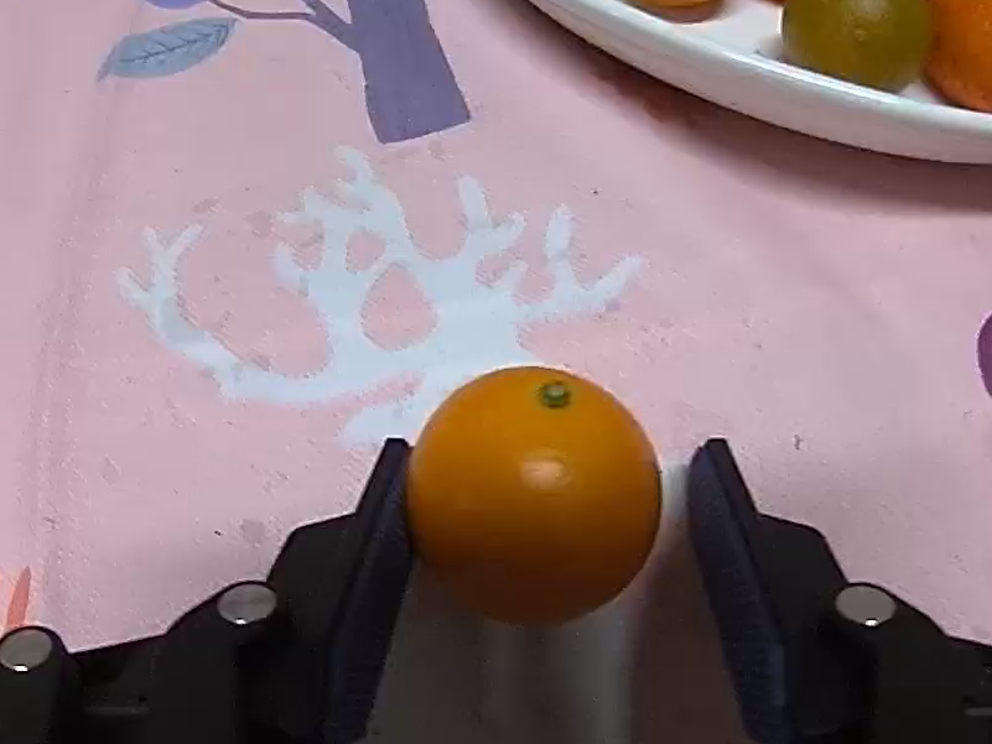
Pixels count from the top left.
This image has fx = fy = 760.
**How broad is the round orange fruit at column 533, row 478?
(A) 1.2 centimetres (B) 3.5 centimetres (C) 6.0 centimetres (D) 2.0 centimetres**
B

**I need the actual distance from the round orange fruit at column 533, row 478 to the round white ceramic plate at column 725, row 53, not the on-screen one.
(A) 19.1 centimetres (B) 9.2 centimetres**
B

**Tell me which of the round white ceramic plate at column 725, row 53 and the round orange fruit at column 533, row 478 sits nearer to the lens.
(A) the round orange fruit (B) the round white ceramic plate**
A

